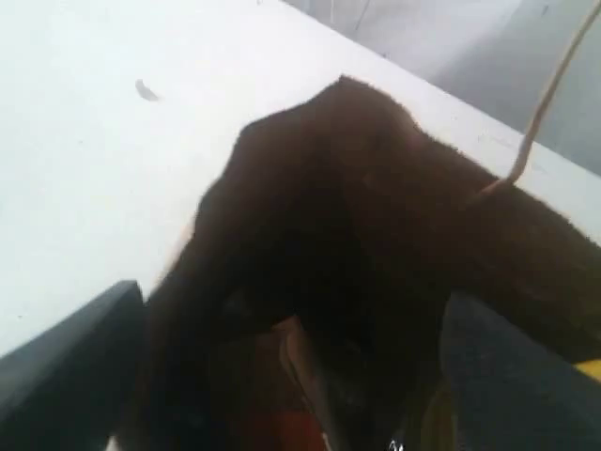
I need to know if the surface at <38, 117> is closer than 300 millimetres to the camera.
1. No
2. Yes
1. No
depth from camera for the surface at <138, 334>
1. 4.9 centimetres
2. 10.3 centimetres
2. 10.3 centimetres
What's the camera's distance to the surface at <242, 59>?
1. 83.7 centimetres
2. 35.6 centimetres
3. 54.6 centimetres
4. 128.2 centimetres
3. 54.6 centimetres
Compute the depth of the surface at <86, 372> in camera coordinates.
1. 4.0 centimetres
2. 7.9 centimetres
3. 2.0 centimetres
2. 7.9 centimetres
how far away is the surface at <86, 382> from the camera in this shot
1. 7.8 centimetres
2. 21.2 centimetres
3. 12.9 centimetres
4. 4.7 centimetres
1. 7.8 centimetres
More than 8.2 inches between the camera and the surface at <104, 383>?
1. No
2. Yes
1. No
